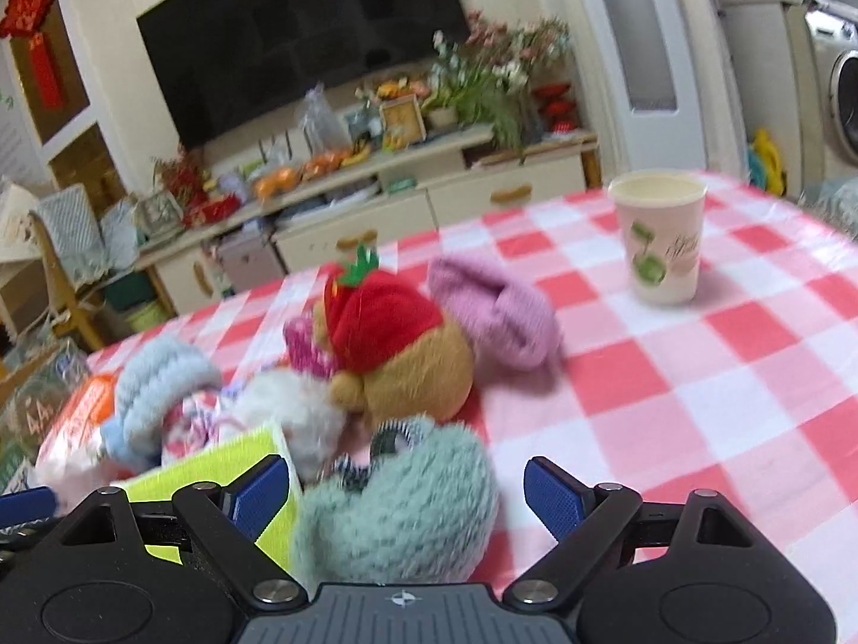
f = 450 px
To move the paper cup toward the frame edge it is already nearest, should the wrist yaw left or right?
Answer: left
Suppose you trimmed away the right half of the picture. Would most of the paper cup remain?
Answer: no
